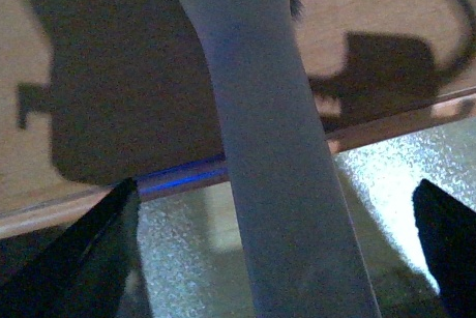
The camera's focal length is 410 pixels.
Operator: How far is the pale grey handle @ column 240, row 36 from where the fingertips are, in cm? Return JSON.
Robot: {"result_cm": 3.9}
